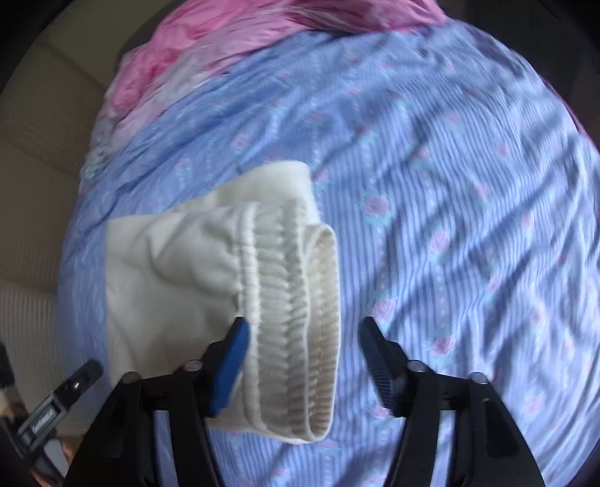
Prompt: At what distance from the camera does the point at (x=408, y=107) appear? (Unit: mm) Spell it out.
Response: one hundred ninety-two millimetres

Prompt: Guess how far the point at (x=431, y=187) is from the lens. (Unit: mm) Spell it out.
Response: one hundred sixty-nine millimetres

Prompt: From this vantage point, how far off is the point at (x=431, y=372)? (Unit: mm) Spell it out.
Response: sixty-six millimetres

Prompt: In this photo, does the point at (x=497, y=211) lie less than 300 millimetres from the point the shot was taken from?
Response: yes

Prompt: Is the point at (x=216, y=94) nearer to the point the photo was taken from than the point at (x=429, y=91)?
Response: no

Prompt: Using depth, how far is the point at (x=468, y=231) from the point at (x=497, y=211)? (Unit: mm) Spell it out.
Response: thirty-seven millimetres

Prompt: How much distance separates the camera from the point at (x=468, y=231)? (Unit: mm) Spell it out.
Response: one hundred fifty millimetres

